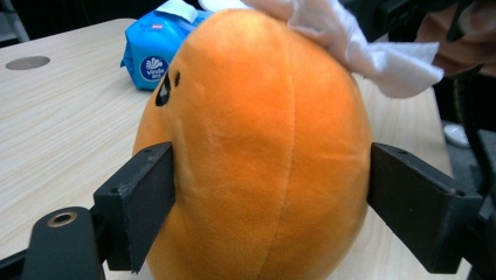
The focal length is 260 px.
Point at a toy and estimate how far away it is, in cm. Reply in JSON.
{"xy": [263, 152], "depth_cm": 7.2}
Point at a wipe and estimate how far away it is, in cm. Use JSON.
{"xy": [363, 47], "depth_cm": 9.0}
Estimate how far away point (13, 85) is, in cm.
29.8
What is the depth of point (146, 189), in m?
0.067
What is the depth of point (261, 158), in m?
0.073
